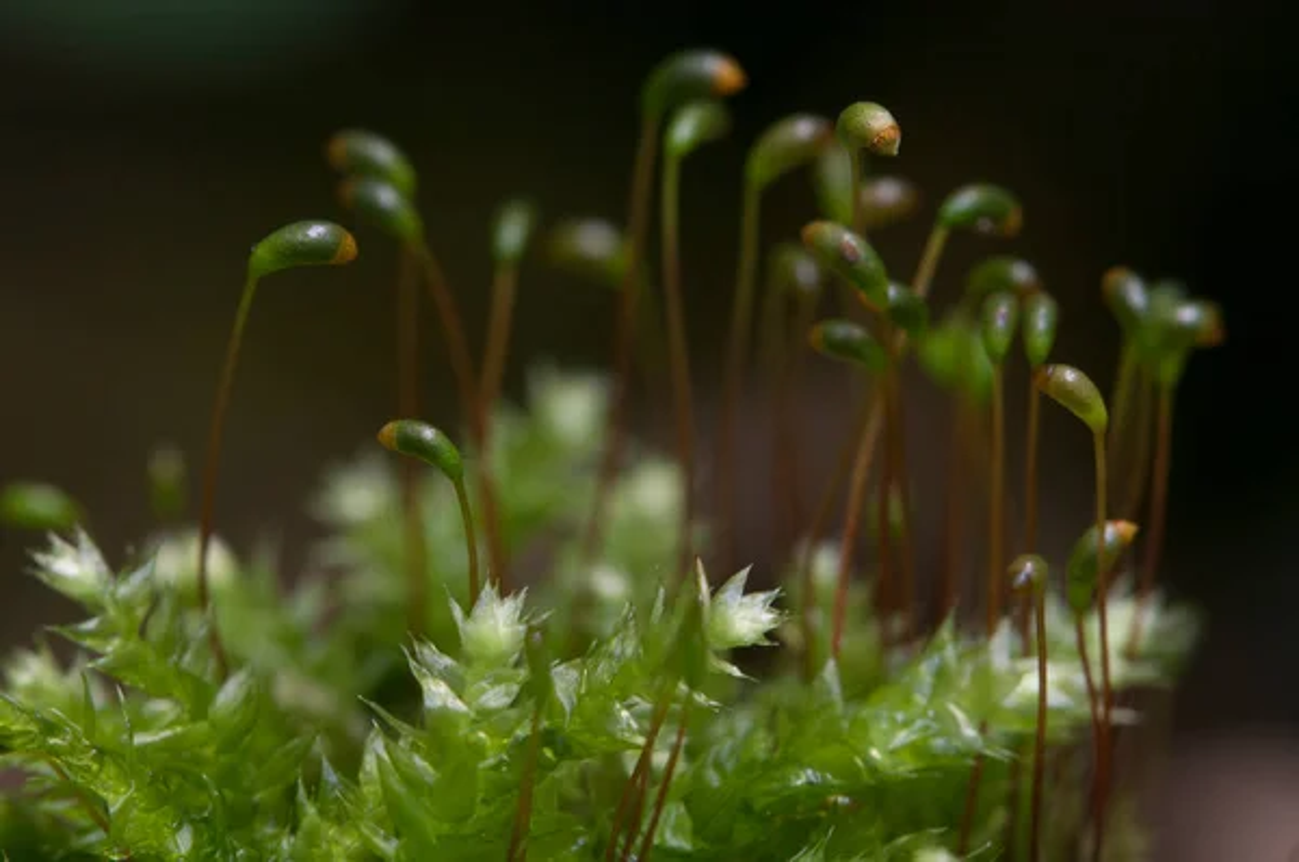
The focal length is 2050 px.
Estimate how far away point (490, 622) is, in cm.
4.0
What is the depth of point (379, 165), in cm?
4.9
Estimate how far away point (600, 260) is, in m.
0.05
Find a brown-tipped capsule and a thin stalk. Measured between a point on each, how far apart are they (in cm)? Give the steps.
Brown-tipped capsule: pixel (302, 247), depth ~ 4.2 cm
Thin stalk: pixel (622, 338), depth ~ 5.3 cm
Offset in the image plane ~ 0.7 cm
Depth offset = 5.3 - 4.2 = 1.1 cm
Straight-line distance = sqrt(offset in the image plane**2 + depth offset**2) = sqrt(0.7**2 + 1.1**2) = 1.3 cm
